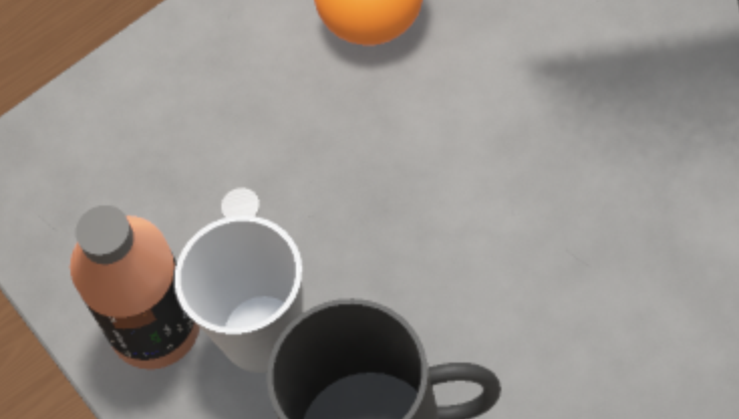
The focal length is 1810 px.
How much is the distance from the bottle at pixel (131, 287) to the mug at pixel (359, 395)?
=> 6.1 inches.
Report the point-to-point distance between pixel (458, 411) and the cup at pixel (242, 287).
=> 6.1 inches.
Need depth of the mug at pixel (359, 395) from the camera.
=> 41.8 inches.
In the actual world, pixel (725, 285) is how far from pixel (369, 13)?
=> 10.7 inches.
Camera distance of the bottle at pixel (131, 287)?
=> 39.3 inches.
